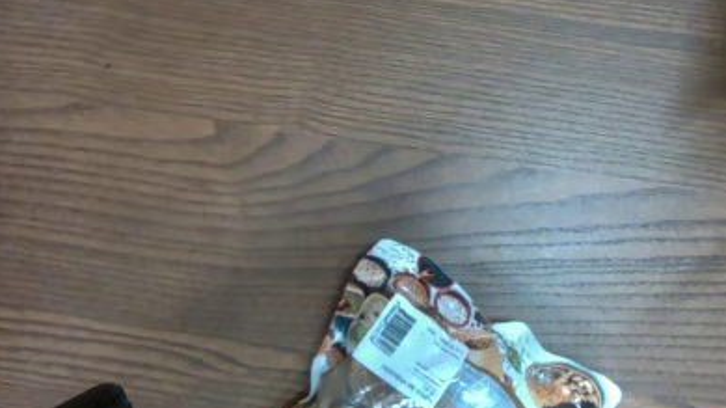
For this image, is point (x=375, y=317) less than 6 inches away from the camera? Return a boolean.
false
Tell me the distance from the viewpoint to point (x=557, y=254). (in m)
I'd estimate 0.336 metres.
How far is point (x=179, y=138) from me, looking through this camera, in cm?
The depth is 37.0 centimetres.
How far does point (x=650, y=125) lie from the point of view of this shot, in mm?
Estimated at 336 millimetres.
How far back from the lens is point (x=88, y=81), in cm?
The camera is 38.0 centimetres from point (x=88, y=81).
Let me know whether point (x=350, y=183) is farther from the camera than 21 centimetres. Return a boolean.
true
